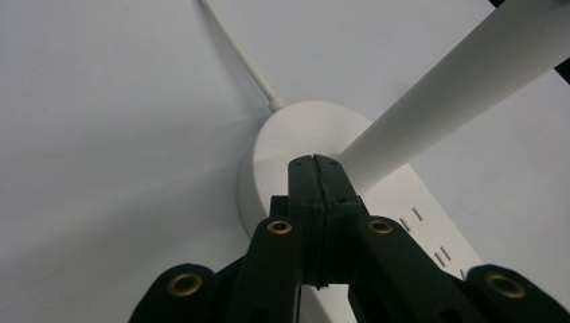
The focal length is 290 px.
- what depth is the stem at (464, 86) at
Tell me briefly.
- Seen from the camera, the stem at (464, 86) lies at a depth of 9 cm.
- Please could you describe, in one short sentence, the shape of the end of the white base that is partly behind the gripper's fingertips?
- The end of the white base is rounded.
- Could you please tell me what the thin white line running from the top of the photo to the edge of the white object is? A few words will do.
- A white cable
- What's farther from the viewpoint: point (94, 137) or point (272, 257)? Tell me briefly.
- Of point (94, 137) and point (272, 257), the one with the larger depth is point (94, 137).
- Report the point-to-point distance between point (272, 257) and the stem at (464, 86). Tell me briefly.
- From point (272, 257) to the stem at (464, 86) it is 7 cm.
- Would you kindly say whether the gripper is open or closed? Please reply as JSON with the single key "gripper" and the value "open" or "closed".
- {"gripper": "closed"}
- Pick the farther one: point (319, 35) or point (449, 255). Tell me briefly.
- Given point (319, 35) and point (449, 255), the farther one from the lens is point (319, 35).
